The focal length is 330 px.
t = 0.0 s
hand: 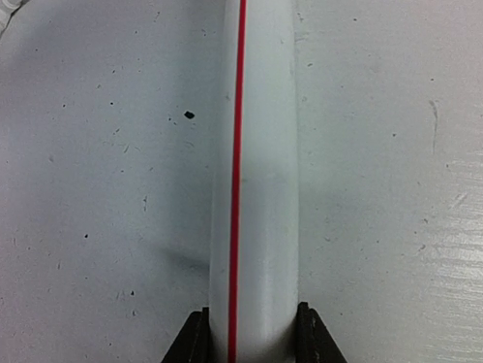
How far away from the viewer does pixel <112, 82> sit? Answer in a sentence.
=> Pixel <112, 82> sits 0.169 metres from the camera.
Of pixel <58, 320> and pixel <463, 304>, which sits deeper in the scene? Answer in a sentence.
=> Ranking pixel <58, 320> and pixel <463, 304> by depth, the farther comes out as pixel <58, 320>.
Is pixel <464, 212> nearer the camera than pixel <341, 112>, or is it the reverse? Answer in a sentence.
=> The nearer to the camera, of pixel <464, 212> and pixel <341, 112>, is pixel <464, 212>.
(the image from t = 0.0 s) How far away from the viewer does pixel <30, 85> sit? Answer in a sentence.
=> The picture puts pixel <30, 85> at a depth of 0.227 metres.
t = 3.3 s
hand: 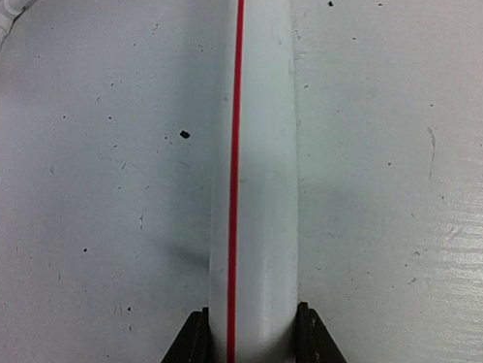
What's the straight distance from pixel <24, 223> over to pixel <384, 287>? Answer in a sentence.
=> The distance separating pixel <24, 223> and pixel <384, 287> is roughly 0.216 metres.
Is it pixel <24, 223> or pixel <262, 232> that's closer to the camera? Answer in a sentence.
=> Pixel <24, 223> and pixel <262, 232> differ in depth, and the closer of them is pixel <262, 232>.
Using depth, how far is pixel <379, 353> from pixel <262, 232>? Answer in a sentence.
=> A string stretched from pixel <379, 353> to pixel <262, 232> would measure 0.053 metres.
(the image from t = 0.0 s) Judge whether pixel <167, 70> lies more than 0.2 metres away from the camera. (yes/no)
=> No
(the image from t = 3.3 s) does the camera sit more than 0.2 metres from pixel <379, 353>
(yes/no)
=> No
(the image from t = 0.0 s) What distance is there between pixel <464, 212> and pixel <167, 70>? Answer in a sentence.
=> A straight line from pixel <464, 212> to pixel <167, 70> would be 0.138 metres long.
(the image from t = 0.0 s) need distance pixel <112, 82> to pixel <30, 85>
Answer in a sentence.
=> Going straight from pixel <112, 82> to pixel <30, 85> covers 0.122 metres.
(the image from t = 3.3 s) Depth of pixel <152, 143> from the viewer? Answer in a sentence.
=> Pixel <152, 143> appears at a camera distance of 0.145 metres.
